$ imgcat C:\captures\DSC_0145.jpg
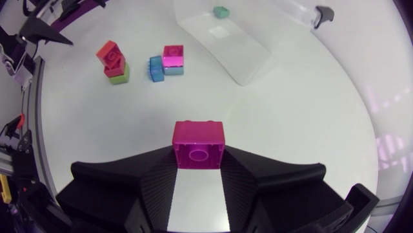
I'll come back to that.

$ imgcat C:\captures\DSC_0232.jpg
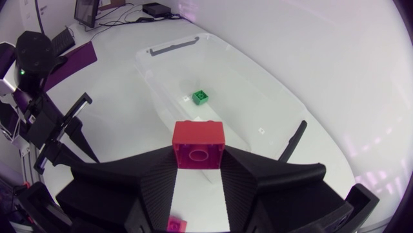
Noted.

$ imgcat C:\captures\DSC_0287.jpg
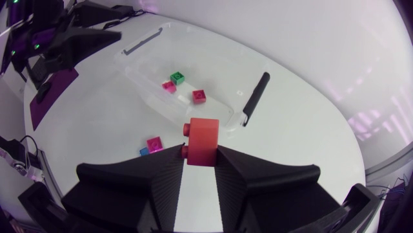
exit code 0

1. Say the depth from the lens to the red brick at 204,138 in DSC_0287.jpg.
Approx. 10.1 cm.
